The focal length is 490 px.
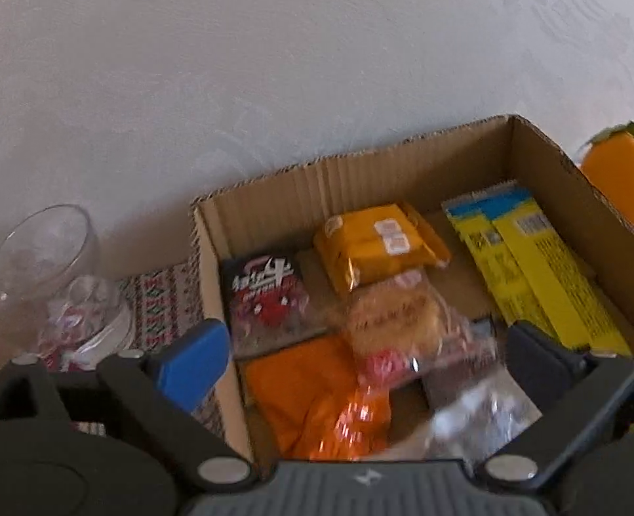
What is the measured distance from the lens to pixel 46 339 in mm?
322

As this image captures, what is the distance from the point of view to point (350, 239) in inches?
12.54

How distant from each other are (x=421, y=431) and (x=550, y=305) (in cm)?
11.6

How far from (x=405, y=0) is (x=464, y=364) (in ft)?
0.752

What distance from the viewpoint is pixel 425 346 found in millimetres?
254

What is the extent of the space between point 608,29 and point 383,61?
21.1 cm

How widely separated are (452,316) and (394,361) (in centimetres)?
4.4

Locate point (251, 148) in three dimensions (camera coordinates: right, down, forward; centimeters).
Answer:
(-4.6, -7.5, 33.3)

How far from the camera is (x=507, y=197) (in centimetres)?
33.7

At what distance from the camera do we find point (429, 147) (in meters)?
0.339

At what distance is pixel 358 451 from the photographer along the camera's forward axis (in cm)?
23.2

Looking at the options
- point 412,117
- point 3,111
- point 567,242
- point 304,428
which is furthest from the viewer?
point 412,117

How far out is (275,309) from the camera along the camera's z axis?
0.301 m

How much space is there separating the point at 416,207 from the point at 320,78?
123 mm

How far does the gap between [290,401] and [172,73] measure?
208 mm

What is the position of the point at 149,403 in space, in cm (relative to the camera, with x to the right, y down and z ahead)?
(-3.0, 2.6, 8.1)

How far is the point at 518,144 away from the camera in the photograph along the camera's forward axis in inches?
13.71

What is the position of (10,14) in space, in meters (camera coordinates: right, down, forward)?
(-0.191, -0.139, 0.227)

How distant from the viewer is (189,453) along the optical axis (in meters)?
0.067

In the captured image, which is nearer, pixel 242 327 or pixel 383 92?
pixel 242 327

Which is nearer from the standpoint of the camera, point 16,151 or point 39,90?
point 39,90

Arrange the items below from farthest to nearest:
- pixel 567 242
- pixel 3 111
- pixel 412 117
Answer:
1. pixel 412 117
2. pixel 567 242
3. pixel 3 111

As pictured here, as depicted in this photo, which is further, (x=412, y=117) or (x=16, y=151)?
(x=412, y=117)
